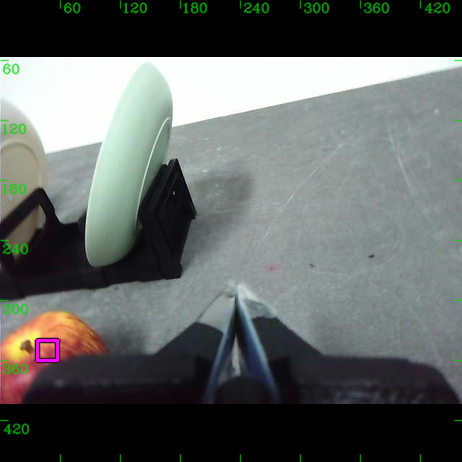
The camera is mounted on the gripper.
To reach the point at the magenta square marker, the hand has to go left.
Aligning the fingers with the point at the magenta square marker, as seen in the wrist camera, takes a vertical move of 7 centimeters down.
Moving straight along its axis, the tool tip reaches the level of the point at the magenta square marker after 4 centimeters.
